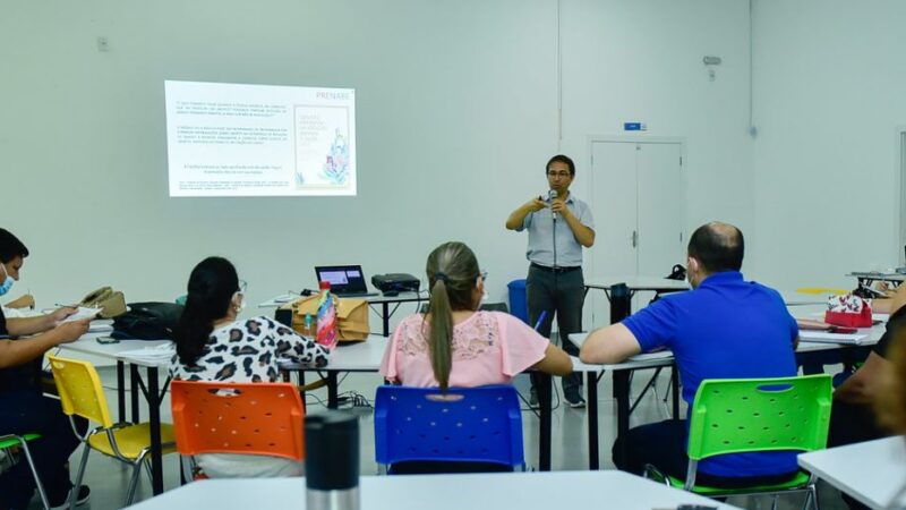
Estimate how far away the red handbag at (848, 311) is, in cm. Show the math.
Edge pixels: (825, 311), (871, 311)
Actual size ≈ 18.5 cm
Apparent size = 871 - 825 = 46 px
Focal length ≈ 710 px
Distance from the camera = focal length * actual size / apparent size = 710 * 18.5 / 46 = 285.5 cm
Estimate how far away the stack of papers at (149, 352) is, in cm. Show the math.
Edge pixels: (117, 357), (174, 345)
Actual size ≈ 21.7 cm
Apparent size = sqrt((174 - 117)^2 + (357 - 345)^2) = 58 px
Distance from the camera = focal length * actual size / apparent size = 710 * 21.7 / 58 = 265.6 cm
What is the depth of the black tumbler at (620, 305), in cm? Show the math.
Edge pixels: (619, 282), (621, 320)
Actual size ≈ 14.6 cm
Apparent size = sqrt((621 - 619)^2 + (320 - 282)^2) = 38 px
Distance from the camera = focal length * actual size / apparent size = 710 * 14.6 / 38 = 272.8 cm
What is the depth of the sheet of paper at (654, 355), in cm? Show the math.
Edge pixels: (631, 357), (672, 353)
Actual size ≈ 13.3 cm
Apparent size = sqrt((672 - 631)^2 + (357 - 353)^2) = 41 px
Distance from the camera = focal length * actual size / apparent size = 710 * 13.3 / 41 = 230.3 cm
